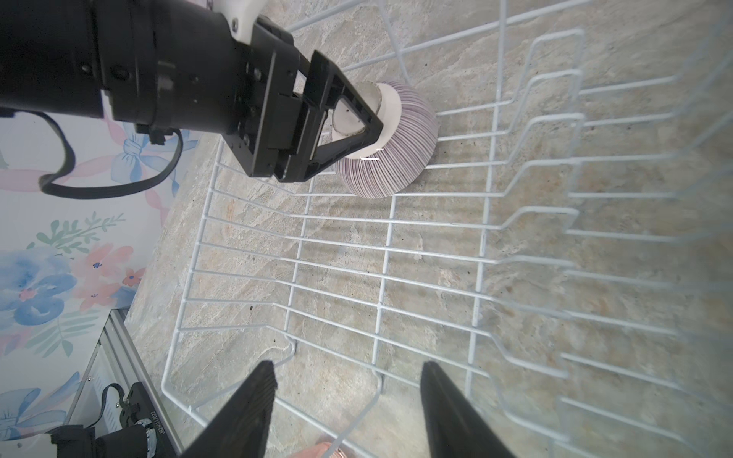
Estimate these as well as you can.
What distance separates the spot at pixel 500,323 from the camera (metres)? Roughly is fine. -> About 0.21 metres.
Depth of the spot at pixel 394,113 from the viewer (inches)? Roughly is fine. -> About 8 inches.
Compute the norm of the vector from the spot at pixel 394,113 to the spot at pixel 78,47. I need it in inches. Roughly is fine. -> About 7 inches.
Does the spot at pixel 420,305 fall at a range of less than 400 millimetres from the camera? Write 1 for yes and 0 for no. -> 1
